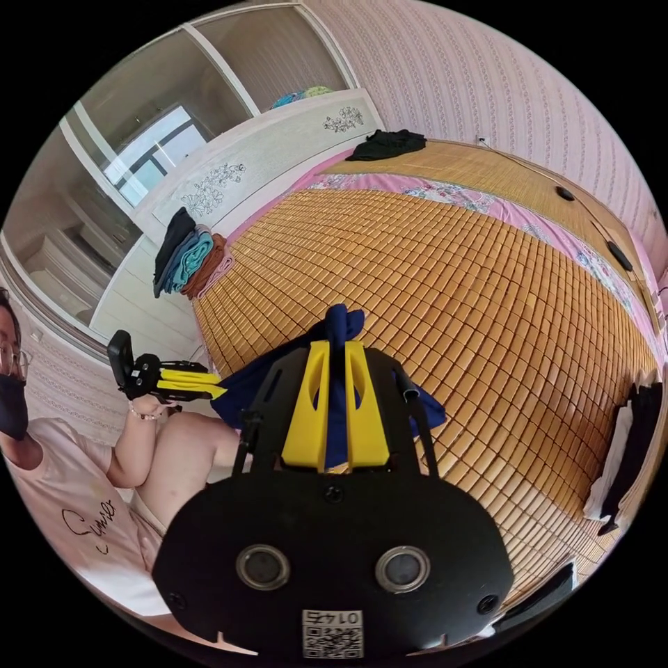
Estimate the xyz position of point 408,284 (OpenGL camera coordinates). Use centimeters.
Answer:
(17.9, 14.2, -44.8)

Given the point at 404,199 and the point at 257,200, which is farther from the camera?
the point at 257,200

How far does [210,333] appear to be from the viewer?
0.638 metres

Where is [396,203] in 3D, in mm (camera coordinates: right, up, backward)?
(231, 530, -618)

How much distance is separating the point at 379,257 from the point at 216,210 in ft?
3.736

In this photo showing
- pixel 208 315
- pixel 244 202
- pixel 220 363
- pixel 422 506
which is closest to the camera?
pixel 422 506

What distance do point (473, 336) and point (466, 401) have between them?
0.440 ft

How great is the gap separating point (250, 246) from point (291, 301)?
0.544m

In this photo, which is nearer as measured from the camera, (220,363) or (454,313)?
(454,313)

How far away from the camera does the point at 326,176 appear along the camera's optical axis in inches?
39.77

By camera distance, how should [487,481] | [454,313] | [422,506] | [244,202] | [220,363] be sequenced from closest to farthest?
[422,506] → [487,481] → [454,313] → [220,363] → [244,202]

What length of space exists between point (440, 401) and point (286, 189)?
1.521 meters

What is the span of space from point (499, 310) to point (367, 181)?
886mm

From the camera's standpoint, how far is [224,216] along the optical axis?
0.985 meters

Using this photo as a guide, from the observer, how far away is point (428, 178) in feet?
2.146

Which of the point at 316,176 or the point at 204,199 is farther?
the point at 316,176

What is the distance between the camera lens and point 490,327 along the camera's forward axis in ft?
1.086

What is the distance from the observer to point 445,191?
0.575 m

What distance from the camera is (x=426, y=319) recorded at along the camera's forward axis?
1.291 ft

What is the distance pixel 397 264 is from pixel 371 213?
0.312m

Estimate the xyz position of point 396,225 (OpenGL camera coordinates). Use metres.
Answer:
(0.197, 0.379, -0.555)

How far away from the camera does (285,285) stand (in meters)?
0.592

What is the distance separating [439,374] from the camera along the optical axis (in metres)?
0.335
